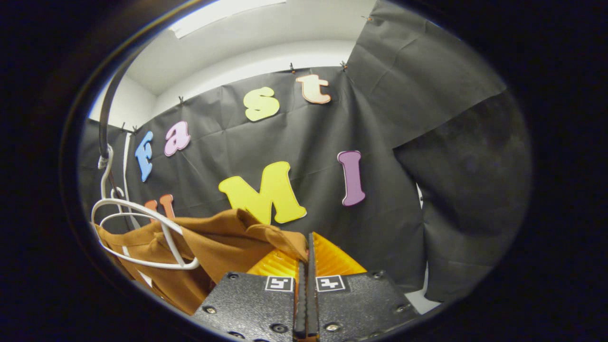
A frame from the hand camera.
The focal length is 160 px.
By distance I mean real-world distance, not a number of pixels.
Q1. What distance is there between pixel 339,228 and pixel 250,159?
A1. 22.5 inches.

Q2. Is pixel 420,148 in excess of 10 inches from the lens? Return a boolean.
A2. True

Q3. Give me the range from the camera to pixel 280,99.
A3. 30.7 inches.

